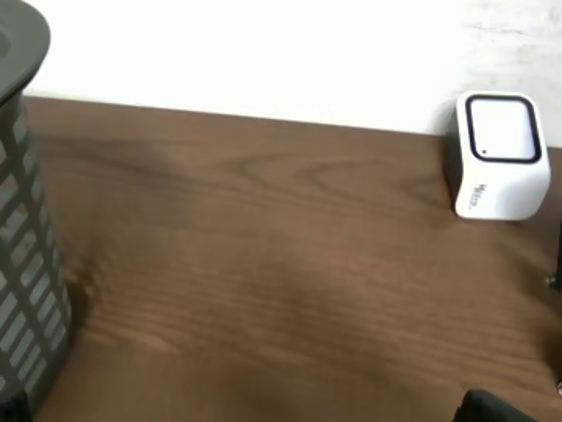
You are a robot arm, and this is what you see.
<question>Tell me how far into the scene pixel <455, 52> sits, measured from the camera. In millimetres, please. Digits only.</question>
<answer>575</answer>
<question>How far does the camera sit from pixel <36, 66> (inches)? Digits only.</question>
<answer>9.4</answer>
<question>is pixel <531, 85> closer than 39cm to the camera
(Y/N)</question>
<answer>N</answer>
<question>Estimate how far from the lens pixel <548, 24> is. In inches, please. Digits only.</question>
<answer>21.3</answer>
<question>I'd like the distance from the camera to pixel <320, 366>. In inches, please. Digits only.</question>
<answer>16.9</answer>
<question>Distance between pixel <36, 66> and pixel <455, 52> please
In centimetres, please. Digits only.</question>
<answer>46.5</answer>
